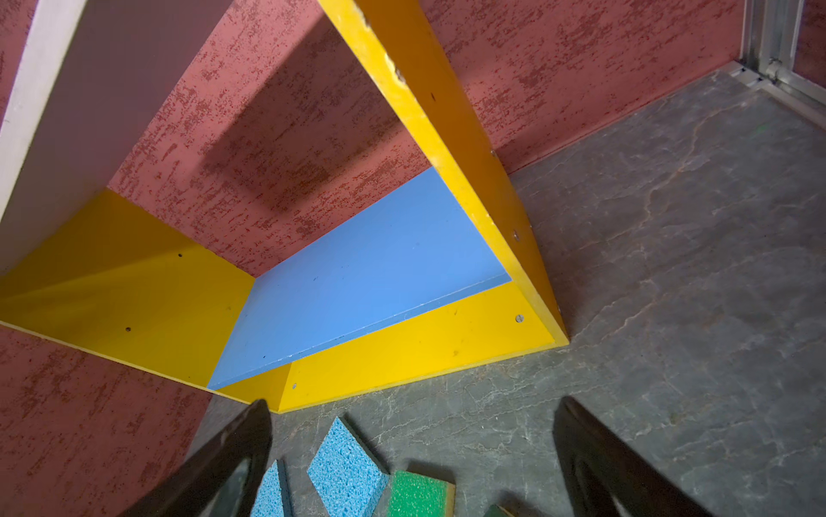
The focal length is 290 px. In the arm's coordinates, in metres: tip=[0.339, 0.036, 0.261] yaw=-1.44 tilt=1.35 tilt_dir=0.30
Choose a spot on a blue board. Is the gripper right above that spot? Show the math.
Blue board: pixel (408, 257)
Spot straight below the gripper: (592, 514)
Gap right in the picture ≈ -0.066 m
Gap up in the picture ≈ 0.192 m
Picture right, in the arm's axes = (cos(yaw), sin(yaw)) = (cos(-1.44), sin(-1.44)) = (0.130, -0.991)
Picture up, in the arm's axes = (-sin(yaw), cos(yaw)) = (0.991, 0.130)
Move = gap right × picture right + gap up × picture up = -0.066 × (0.130, -0.991) + 0.192 × (0.991, 0.130) = (0.182, 0.090) m
Target = tip + move = (0.339, 0.036) + (0.182, 0.090) = (0.521, 0.126) m
Length of the move = √(0.182² + 0.090²) = 0.203 m
Lined up (within 0.02 m)? 0.203 ≥ 0.02, so no
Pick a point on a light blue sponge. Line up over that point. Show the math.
Light blue sponge: pixel (348, 478)
Spot straight below the gripper: (592, 514)
Gap right in the picture ≈ -0.263 m
Gap up in the picture ≈ 0.052 m
Picture right, in the arm's axes = (cos(yaw), sin(yaw)) = (cos(-1.44), sin(-1.44)) = (0.130, -0.991)
Picture up, in the arm's axes = (-sin(yaw), cos(yaw)) = (0.991, 0.130)
Move = gap right × picture right + gap up × picture up = -0.263 × (0.130, -0.991) + 0.052 × (0.991, 0.130) = (0.017, 0.267) m
Target = tip + move = (0.339, 0.036) + (0.017, 0.267) = (0.356, 0.303) m
Length of the move = √(0.017² + 0.267²) = 0.268 m
Lined up before the move (within 0.02 m)? 0.268 ≥ 0.02, so no
